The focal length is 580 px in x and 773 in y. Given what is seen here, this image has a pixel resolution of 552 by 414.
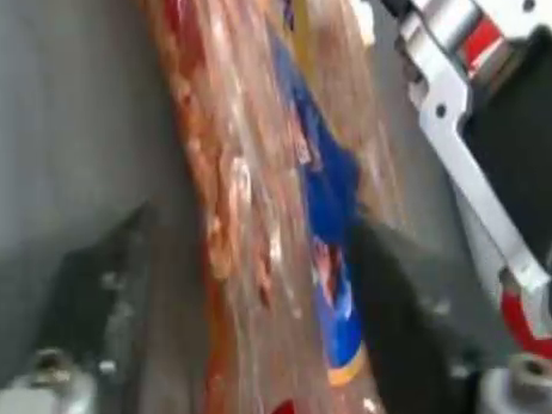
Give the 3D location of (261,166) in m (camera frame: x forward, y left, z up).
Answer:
(0.126, 0.004, 0.006)

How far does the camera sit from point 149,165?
0.455ft

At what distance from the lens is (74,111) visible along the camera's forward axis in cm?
12.1

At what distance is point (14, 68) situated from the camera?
0.111m

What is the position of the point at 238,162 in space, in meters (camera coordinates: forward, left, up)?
(0.123, 0.008, 0.007)

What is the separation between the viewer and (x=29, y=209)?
10.3 cm

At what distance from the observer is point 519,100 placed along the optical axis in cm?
14.6

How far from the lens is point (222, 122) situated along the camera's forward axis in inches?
4.92

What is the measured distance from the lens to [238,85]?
12.6 cm

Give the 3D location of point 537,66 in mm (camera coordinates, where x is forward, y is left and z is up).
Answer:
(145, -60, 24)

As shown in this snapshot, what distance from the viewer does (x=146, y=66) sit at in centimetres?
15.1

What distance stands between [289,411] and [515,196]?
6.6 centimetres

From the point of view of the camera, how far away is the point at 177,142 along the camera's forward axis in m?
0.153
